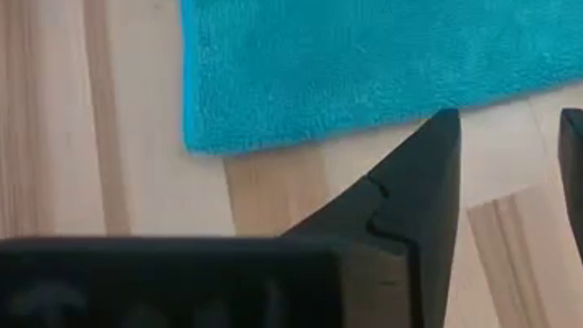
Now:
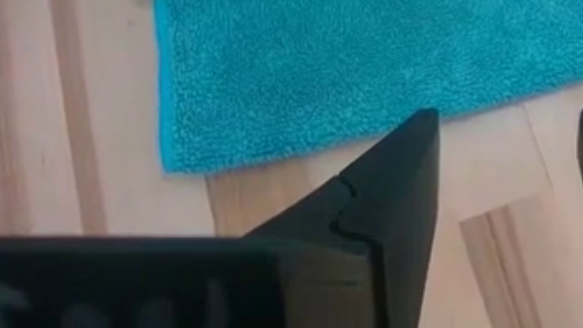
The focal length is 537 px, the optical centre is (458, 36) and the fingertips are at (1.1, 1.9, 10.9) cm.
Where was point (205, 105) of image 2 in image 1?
[227, 88]
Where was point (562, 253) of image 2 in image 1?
[565, 243]
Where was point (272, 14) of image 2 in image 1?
[293, 4]
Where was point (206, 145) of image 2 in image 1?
[228, 126]
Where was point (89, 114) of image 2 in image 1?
[115, 93]
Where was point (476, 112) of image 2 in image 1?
[487, 104]
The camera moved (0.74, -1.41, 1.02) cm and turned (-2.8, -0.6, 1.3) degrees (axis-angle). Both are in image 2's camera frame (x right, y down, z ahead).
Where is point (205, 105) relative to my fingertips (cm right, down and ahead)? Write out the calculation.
In image 1: (227, 88)
Lens distortion: small
With the camera's turn undone = (227, 88) rotated by (2.8, 0.6, -1.3) degrees = (235, 67)
Disparity in y = 67 - 105 = -38 px
Pixels from centre = 67 - 36 = 31 px
Depth = (focal length · move down - pixels from centre · move ahead) / disparity = (537 · (-1.41) - 31 · 1.02) / (-38) = (-757.17 - 31.62) / (-38) = -788.79 / (-38) = 20.8 cm
Right of the camera = (x - centre x) · depth / focal length = (205 - 458) · 20.8 / 537 = -9.8 cm
Down from the camera = (y - centre y) · depth / focal length = (105 - 36) · 20.8 / 537 = 2.7 cm
From the fingertips = (right, down, depth) - fingertips = (-9.8, 2.7, 20.8) - (1.1, 1.9, 10.9) = (-10.9, 0.8, 9.9) cm
Would closing now pinch that exact spot? no
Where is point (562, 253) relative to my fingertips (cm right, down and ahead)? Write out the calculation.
In image 1: (565, 243)
Lens distortion: small
With the camera's turn undone = (565, 243) rotated by (2.8, 0.6, -1.3) degrees = (573, 211)
Disparity in y = 211 - 253 = -42 px
Pixels from centre = 211 - 36 = 175 px
Depth = (focal length · move down - pixels from centre · move ahead) / disparity = (537 · (-1.41) - 175 · 1.02) / (-42) = (-757.17 - 178.5) / (-42) = -935.67 / (-42) = 22.3 cm
Right of the camera = (x - centre x) · depth / focal length = (562 - 458) · 22.3 / 537 = 4.3 cm
Down from the camera = (y - centre y) · depth / focal length = (253 - 36) · 22.3 / 537 = 9.0 cm
From the fingertips = (right, down, depth) - fingertips = (4.3, 9.0, 22.3) - (1.1, 1.9, 10.9) = (3.2, 7.1, 11.4) cm
Would closing now pinch that exact spot? no
